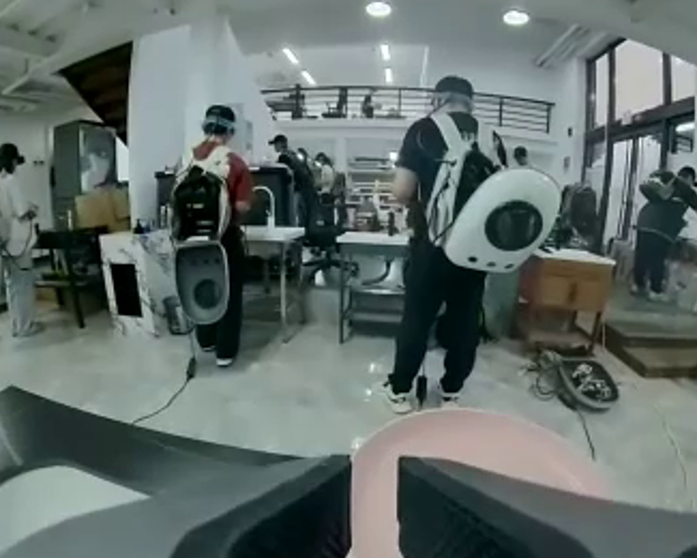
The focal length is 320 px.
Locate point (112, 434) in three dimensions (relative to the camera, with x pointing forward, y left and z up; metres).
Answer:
(0.322, 0.291, -0.184)

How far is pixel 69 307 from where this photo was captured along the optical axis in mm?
2778

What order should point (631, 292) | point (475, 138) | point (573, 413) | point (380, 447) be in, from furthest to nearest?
1. point (631, 292)
2. point (573, 413)
3. point (475, 138)
4. point (380, 447)

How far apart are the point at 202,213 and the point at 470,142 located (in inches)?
54.42

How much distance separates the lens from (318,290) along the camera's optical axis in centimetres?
265.3

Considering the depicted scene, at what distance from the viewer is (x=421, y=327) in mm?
1399

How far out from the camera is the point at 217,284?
5.681 feet

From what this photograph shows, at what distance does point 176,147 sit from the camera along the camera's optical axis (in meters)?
2.628

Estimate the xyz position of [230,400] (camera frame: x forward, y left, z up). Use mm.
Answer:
(1605, 635, -638)

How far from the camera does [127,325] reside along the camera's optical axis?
2308 mm

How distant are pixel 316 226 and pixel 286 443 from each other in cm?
198.7

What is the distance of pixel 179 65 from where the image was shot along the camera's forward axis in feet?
7.946

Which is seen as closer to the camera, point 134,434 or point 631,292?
point 134,434

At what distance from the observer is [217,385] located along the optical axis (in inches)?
68.55

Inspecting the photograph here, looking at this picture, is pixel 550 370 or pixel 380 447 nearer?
pixel 380 447

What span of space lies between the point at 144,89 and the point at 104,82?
1.176m

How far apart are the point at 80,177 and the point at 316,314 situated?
2.931m

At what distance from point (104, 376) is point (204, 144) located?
154.5 centimetres

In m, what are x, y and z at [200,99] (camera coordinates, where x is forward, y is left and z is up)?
(2.273, 1.162, 1.408)

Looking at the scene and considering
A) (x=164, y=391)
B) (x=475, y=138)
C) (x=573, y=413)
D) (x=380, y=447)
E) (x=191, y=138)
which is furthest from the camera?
(x=191, y=138)

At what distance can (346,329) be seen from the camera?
255.1 centimetres

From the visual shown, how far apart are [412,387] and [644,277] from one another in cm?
365.0

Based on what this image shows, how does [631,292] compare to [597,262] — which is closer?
[597,262]
